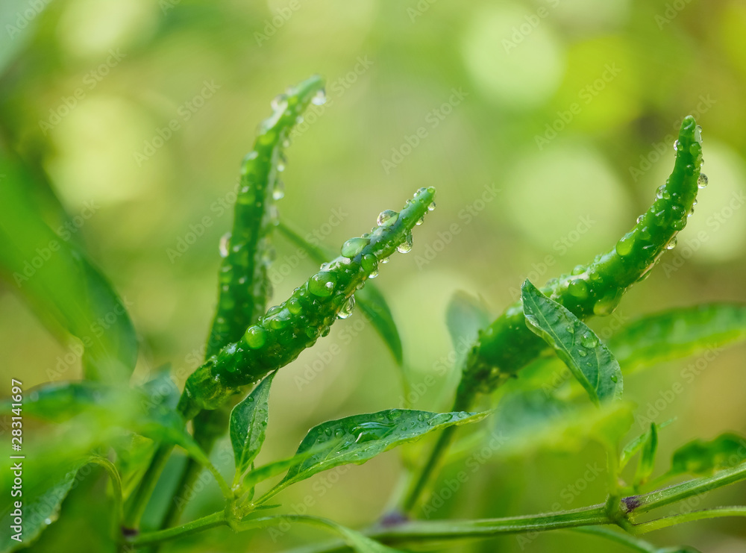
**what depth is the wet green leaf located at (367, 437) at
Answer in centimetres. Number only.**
11.3

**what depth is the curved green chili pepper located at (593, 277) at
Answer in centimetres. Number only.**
12.1

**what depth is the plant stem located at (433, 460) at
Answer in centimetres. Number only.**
14.2

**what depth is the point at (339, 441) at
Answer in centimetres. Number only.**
11.5

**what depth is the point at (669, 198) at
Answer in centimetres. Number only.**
11.6

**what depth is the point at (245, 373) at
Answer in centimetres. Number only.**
11.6

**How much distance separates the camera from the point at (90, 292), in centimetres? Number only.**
13.9

